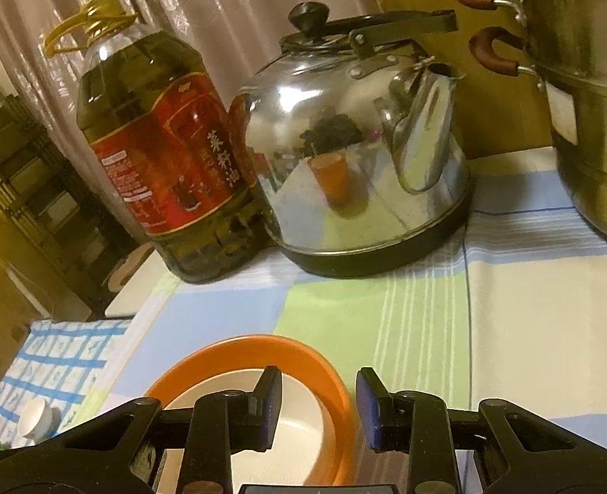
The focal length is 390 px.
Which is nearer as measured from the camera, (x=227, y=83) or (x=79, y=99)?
(x=79, y=99)

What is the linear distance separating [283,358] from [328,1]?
1291 millimetres

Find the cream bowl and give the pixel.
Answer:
[298,446]

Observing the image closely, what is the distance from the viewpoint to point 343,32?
357mm

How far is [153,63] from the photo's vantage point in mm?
349

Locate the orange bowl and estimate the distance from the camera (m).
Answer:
[239,345], 0.249 m

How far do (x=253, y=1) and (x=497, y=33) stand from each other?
117.9cm

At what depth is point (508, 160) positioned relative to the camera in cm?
43.1

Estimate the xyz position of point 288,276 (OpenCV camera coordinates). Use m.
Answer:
(-0.016, 0.032, 0.419)

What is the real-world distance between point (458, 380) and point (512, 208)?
20.4 cm

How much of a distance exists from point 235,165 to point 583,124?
0.348m

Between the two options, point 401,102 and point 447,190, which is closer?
point 401,102

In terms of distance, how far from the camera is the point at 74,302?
188.4 cm

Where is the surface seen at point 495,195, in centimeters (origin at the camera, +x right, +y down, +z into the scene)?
(20.5, -5.8, 38.8)

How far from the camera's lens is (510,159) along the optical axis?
17.01 inches

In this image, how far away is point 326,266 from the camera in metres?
0.381

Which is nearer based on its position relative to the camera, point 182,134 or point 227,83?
point 182,134

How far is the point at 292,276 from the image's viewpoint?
417 millimetres

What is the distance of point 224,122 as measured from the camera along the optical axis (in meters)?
0.422
